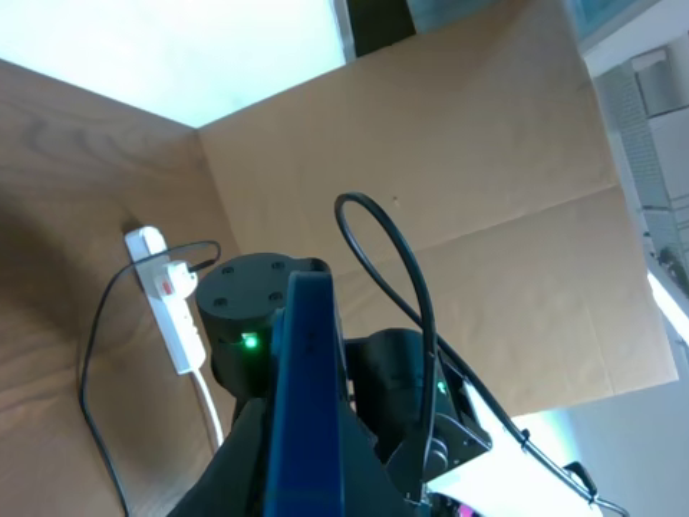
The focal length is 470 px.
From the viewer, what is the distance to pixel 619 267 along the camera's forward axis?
967 mm

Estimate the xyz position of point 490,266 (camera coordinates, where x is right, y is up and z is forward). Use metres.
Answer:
(0.299, -0.016, 0.997)

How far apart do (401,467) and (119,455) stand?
1.216 ft

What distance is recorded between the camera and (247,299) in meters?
0.223

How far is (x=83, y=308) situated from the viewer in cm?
49.1

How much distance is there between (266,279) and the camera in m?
0.236

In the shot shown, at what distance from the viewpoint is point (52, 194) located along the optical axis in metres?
0.497

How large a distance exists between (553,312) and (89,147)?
2.962 ft

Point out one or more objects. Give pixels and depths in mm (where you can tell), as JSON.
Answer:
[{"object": "phone", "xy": [307, 388]}, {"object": "thin cable", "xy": [83, 376]}, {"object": "socket", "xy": [178, 308], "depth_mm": 643}]

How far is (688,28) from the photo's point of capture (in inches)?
105.15

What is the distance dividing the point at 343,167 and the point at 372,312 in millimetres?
321

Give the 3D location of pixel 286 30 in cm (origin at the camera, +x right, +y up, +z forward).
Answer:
(-9.2, 35.4, 71.8)

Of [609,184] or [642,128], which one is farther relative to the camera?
[642,128]

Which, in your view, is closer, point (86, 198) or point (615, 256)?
point (86, 198)

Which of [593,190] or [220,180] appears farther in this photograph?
[220,180]

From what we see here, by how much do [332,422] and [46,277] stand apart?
1.589 feet

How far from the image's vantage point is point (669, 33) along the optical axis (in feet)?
8.904

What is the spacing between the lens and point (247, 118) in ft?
3.334
